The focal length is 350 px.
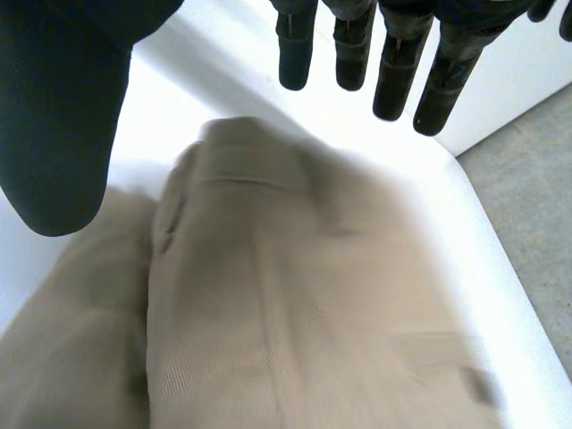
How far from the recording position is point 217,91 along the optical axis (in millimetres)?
313

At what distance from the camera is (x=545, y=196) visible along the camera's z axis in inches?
26.80

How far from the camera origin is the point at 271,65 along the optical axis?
40.5 centimetres

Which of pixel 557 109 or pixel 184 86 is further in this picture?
pixel 557 109

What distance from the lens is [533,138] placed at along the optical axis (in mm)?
750

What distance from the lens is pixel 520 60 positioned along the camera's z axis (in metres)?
0.671

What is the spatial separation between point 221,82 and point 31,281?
0.228 metres

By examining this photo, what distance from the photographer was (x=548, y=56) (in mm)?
669

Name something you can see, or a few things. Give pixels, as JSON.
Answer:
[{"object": "tan shorts", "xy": [295, 294]}]

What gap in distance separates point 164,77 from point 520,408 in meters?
0.487

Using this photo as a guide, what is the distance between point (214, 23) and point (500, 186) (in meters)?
0.687

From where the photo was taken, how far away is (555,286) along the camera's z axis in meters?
0.606

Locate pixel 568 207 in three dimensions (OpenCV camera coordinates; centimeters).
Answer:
(52.5, -0.7, 64.0)

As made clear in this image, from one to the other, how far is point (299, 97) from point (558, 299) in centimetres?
56.4

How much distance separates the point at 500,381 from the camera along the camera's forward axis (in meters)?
0.380

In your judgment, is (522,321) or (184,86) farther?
(522,321)

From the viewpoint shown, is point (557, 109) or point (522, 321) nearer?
point (522, 321)

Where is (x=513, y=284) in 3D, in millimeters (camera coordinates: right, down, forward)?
(405, 128, 613)
